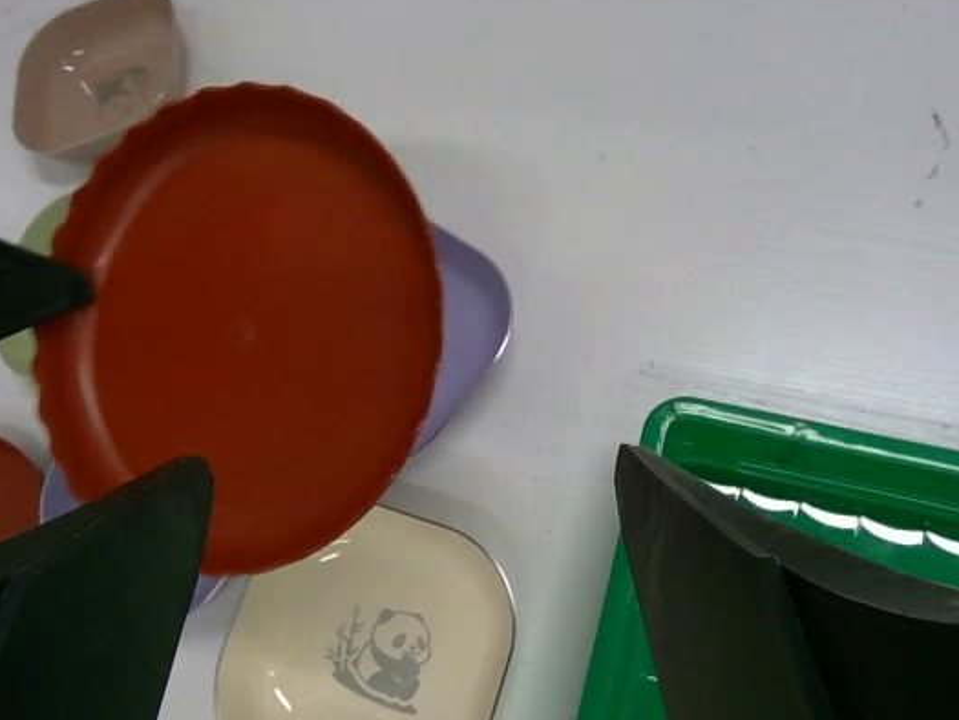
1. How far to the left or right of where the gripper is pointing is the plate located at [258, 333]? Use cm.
The side offset from the fingertips to the plate located at [258, 333] works out to 5.6 cm left.
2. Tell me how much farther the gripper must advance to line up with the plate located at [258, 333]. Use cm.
The plate located at [258, 333] lies ahead of the gripper tips, along the gripper axis, by 8.9 cm.
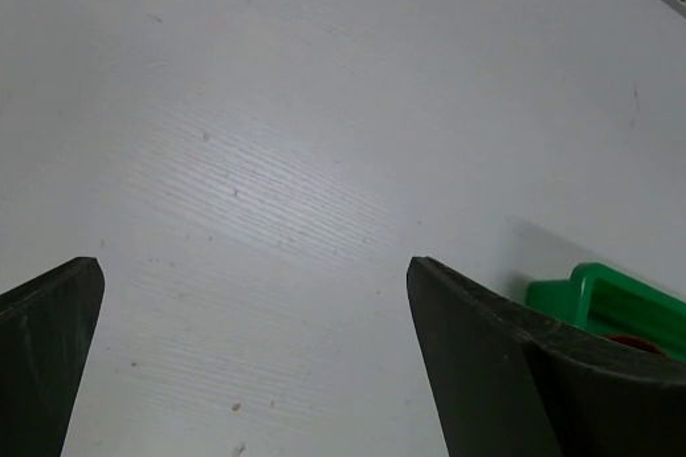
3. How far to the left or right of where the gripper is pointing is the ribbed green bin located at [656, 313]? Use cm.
The side offset from the fingertips to the ribbed green bin located at [656, 313] works out to 31.2 cm right.
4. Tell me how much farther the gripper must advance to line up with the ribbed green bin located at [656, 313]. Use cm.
The ribbed green bin located at [656, 313] lies ahead of the gripper tips, along the gripper axis, by 11.1 cm.
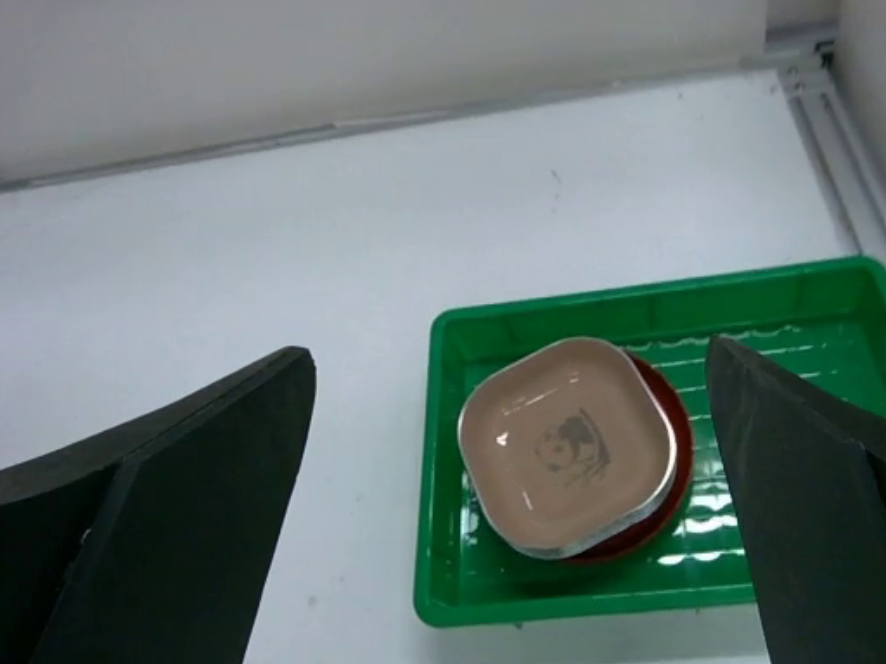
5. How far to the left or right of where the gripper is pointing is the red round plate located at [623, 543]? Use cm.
The side offset from the fingertips to the red round plate located at [623, 543] works out to 6.9 cm right.
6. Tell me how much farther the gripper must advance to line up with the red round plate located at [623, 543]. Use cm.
The red round plate located at [623, 543] lies ahead of the gripper tips, along the gripper axis, by 7.6 cm.
